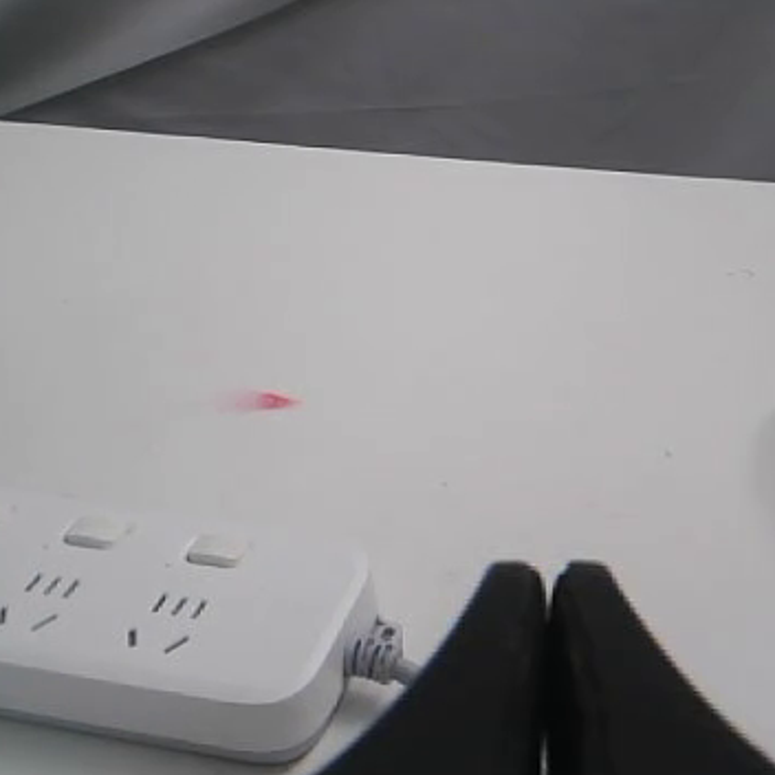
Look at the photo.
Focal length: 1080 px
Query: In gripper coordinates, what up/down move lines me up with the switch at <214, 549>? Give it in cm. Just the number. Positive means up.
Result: -9.5
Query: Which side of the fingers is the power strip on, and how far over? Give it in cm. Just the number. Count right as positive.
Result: -10.7
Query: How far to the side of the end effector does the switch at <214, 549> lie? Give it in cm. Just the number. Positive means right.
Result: -10.1
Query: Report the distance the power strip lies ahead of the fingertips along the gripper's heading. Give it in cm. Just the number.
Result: 17.5
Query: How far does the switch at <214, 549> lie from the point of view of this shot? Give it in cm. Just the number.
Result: 34.8
